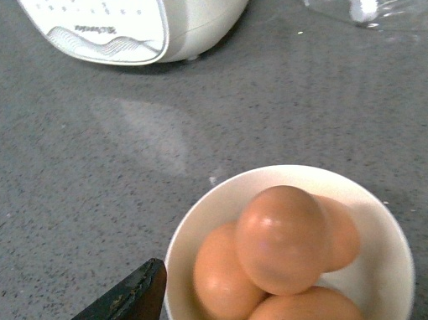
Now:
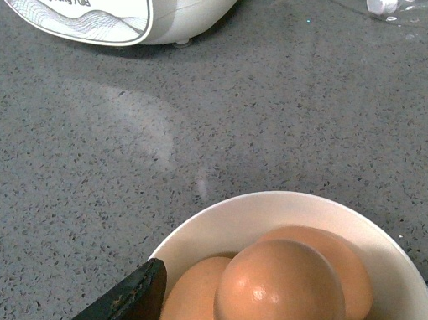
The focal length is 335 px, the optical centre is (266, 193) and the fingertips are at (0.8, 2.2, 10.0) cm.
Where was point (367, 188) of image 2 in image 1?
[357, 166]
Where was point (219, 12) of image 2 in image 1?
[223, 31]
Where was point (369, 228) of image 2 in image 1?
[355, 189]
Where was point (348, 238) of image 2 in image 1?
[339, 200]
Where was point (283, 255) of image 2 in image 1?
[284, 194]
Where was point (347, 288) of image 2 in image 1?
[338, 234]
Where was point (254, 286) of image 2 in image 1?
[264, 216]
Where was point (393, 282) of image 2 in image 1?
[375, 231]
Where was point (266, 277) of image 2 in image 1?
[272, 209]
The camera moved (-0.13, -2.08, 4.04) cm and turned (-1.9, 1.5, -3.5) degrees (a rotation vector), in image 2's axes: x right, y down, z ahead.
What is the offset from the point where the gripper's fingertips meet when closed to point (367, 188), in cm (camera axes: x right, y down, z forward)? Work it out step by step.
Same point in image 1: (357, 166)
Lens distortion: small
Corrected for the turn = (357, 166) rotated by (1.9, -1.5, 3.5) degrees = (350, 160)
Shift in y = 160 - 188 = -28 px
Pixels from centre = 160 - 193 = -33 px
Depth = (focal length * move down - pixels from centre * move ahead) / shift = (335 * (-2.08) - (-33) * 4.04) / (-28) = (-696.8 - (-133.32)) / (-28) = -563.48 / (-28) = 20.1 cm
Right of the camera = (x - centre x) * depth / focal length = (367 - 266) * 20.1 / 335 = 6.1 cm
Down from the camera = (y - centre y) * depth / focal length = (188 - 193) * 20.1 / 335 = -0.3 cm
From the fingertips = (right, down, depth) - fingertips = (6.1, -0.3, 20.1) - (0.8, 2.2, 10.0) = (5.3, -2.5, 10.1) cm
Between the fingers? no
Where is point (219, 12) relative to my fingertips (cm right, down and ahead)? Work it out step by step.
Same point in image 1: (223, 31)
Lens distortion: small
Corrected for the turn = (223, 31) rotated by (1.9, -1.5, 3.5) degrees = (224, 14)
Shift in x = 224 - 219 = 5 px, too small to triangulate
Depth: about 28.7 cm
Right of the camera: about -4.1 cm
Down from the camera: about -15.7 cm
From the fingertips = (right, down, depth) - fingertips = (-4.1, -15.7, 28.7) - (0.8, 2.2, 10.0) = (-4.9, -17.9, 18.7) cm
Between the fingers? no
